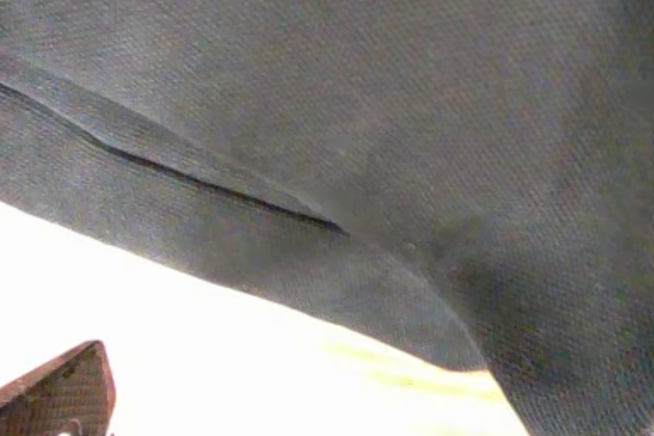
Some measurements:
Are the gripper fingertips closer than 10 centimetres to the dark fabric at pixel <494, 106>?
Yes

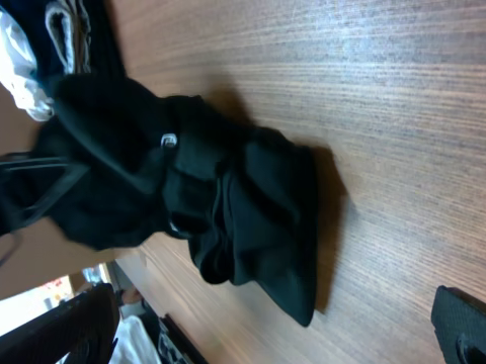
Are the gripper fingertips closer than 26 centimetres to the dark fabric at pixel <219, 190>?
Yes

